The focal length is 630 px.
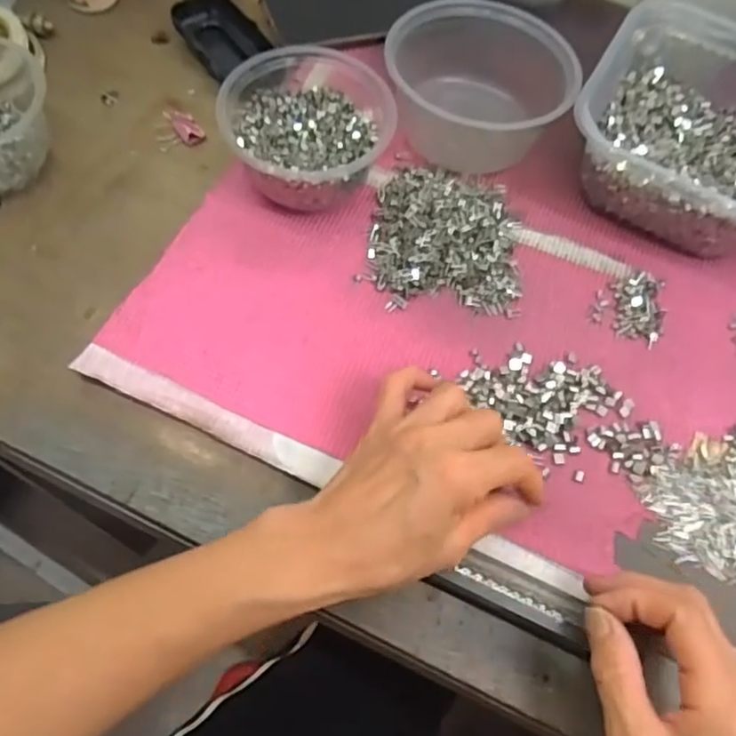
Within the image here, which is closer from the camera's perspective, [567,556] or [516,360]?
[567,556]

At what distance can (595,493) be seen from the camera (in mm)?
380

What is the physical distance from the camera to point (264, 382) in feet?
1.30

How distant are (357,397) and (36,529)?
0.88 m

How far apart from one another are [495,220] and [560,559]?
230 millimetres

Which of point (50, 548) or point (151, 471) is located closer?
point (151, 471)

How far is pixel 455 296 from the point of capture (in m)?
0.43

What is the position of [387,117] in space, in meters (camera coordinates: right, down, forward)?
(0.013, -0.169, 0.427)

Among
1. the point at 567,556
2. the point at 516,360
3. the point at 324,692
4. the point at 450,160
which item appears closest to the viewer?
the point at 567,556

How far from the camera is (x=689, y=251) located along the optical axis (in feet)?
1.50

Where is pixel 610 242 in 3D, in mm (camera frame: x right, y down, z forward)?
(177, -92, 464)

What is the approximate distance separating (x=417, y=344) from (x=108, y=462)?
0.671 feet

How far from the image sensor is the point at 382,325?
0.42m

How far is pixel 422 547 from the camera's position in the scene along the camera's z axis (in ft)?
0.97

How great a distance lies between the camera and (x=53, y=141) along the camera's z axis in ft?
1.56

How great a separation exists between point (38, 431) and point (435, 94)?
37.6cm

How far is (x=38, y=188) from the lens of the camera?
45.7 centimetres

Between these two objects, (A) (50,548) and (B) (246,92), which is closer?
(B) (246,92)

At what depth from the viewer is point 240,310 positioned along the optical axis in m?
0.41

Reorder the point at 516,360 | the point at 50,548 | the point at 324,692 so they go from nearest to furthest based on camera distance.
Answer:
the point at 516,360 → the point at 324,692 → the point at 50,548

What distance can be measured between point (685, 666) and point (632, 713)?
0.03 m

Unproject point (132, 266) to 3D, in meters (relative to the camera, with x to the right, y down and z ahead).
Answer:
(-0.168, -0.073, 0.452)

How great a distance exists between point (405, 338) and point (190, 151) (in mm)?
228
